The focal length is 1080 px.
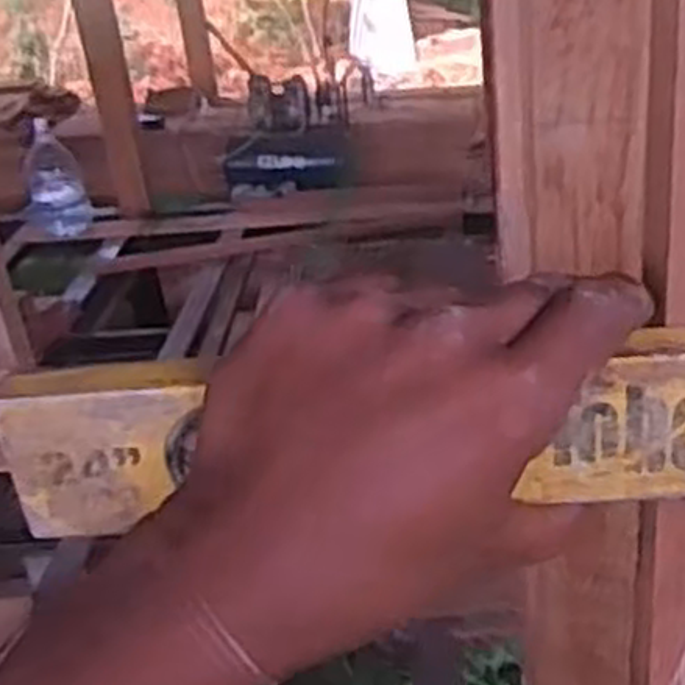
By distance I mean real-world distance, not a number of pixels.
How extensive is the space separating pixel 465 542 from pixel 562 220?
0.894 feet

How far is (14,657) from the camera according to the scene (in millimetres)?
303

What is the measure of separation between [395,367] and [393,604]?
2.51 inches

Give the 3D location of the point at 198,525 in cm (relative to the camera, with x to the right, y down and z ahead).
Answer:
(-3.7, 4.8, 28.4)

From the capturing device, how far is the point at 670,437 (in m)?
0.312

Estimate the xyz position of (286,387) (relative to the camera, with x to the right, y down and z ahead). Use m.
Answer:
(-0.014, 0.012, 0.287)

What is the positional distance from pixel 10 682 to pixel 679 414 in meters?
0.202

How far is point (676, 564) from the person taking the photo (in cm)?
35.5

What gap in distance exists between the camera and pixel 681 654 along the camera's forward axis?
0.372 metres

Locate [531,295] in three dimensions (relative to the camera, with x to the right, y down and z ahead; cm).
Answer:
(5.2, -1.3, 30.0)

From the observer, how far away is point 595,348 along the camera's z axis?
0.931ft

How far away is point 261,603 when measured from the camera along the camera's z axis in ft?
0.903

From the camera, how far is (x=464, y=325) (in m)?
0.274

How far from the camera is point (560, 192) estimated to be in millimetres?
520

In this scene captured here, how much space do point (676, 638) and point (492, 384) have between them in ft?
0.538

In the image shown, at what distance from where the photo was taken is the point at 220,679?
27.6 cm

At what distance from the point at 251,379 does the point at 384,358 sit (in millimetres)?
39

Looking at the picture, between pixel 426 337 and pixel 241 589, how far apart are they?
0.079 meters
